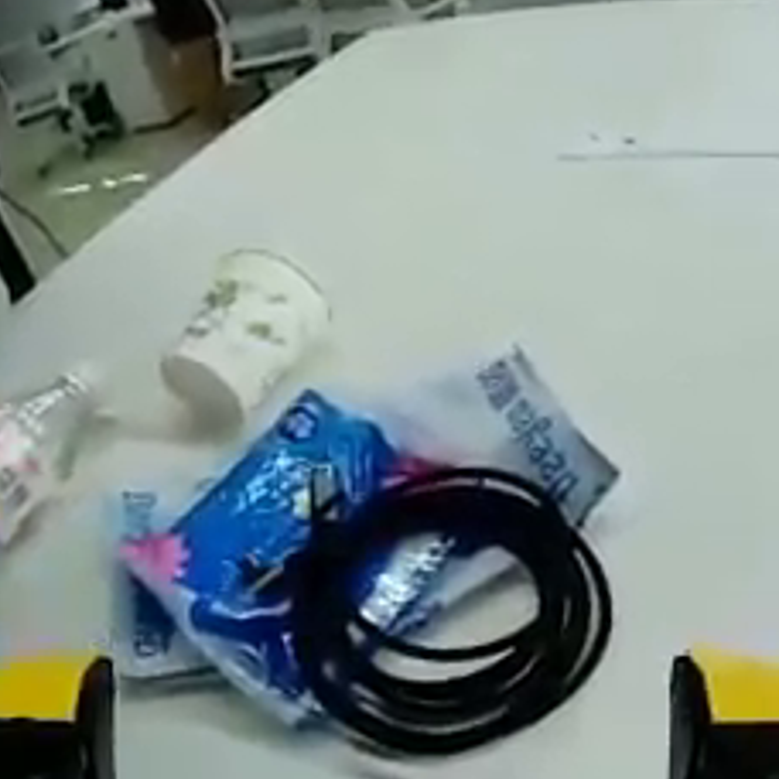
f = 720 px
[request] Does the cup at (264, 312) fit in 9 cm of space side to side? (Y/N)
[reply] Y
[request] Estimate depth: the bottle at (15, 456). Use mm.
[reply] roughly 343 mm
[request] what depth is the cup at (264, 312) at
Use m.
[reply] roughly 0.388 m
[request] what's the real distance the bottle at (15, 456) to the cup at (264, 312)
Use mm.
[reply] roughly 157 mm
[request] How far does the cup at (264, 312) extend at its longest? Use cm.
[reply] roughly 9.5 cm
